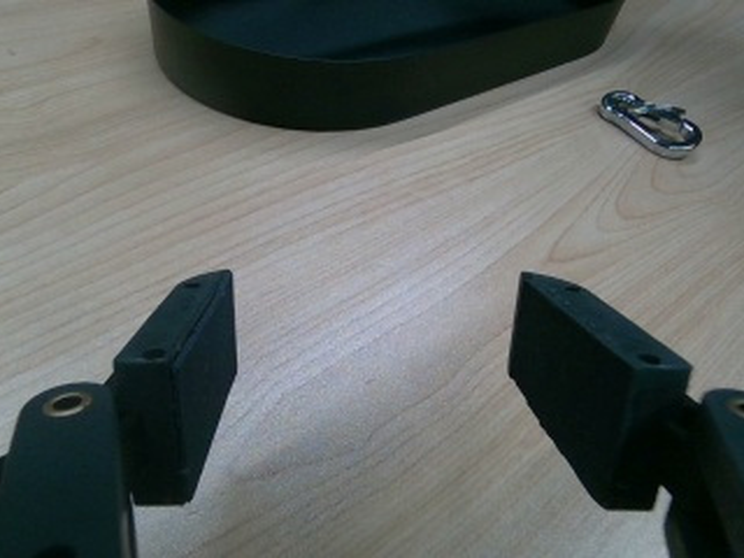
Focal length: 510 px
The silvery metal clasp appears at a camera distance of 23.3 cm.
